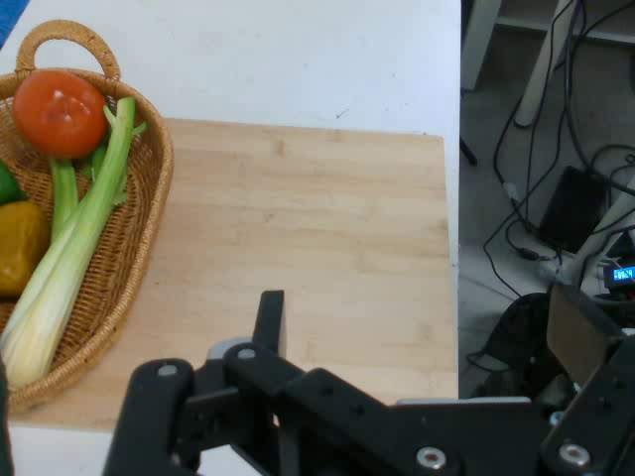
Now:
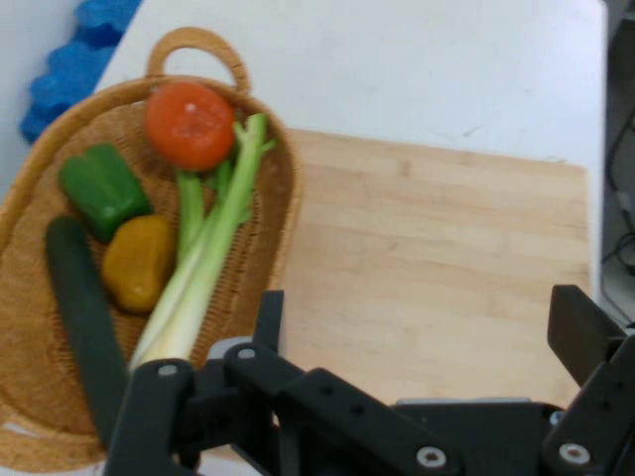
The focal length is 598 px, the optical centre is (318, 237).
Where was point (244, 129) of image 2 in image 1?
[114, 113]
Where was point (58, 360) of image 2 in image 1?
out of view
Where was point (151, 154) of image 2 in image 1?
[26, 149]
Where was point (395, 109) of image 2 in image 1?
[270, 97]
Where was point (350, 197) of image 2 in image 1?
[227, 177]
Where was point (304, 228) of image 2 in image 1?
[182, 208]
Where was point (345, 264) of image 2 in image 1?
[224, 237]
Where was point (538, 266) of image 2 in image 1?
[402, 225]
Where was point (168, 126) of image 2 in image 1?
[34, 113]
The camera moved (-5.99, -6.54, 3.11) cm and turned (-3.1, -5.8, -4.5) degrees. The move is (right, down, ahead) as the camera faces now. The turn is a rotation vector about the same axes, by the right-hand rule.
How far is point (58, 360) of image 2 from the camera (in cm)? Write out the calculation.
Match in image 1: out of view, so can't triangulate
Depth ≈ 54.7 cm
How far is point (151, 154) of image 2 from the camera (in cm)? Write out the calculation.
Match in image 1: (26, 149)
Lens distortion: small
With the camera's turn undone = (26, 149) rotated by (3.1, 5.8, 4.5) degrees = (104, 100)
Shift in y = 100 - 154 = -54 px
Pixels from centre = 100 - 237 = -137 px
Depth = (focal length × move down - pixels from centre × move ahead) / shift = (598 × (-6.54) - (-137) × 3.11) / (-54) = (-3910.92 - (-426.07)) / (-54) = -3484.85 / (-54) = 64.5 cm
